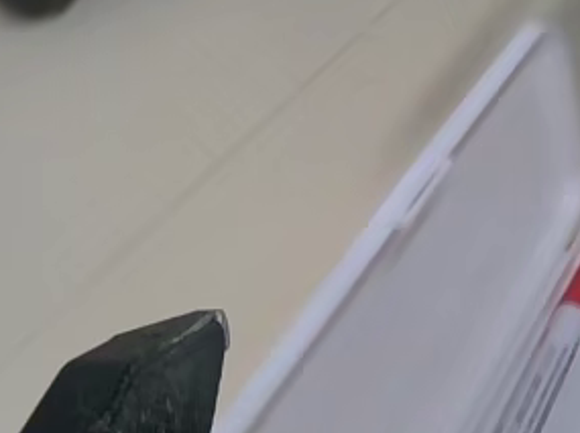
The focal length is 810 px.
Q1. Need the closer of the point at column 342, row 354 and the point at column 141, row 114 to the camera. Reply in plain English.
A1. The point at column 342, row 354, by the look of it.

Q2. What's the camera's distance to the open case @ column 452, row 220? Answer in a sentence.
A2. The camera is 23.8 centimeters from the open case @ column 452, row 220.

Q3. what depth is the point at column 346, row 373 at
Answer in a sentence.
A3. I'd say 21.0 centimeters.

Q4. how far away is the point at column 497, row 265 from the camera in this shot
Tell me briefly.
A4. 26.8 centimeters, roughly.

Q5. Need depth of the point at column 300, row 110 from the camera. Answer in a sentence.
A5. Its depth is about 38.5 centimeters.

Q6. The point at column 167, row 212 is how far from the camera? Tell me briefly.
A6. 35.3 centimeters.

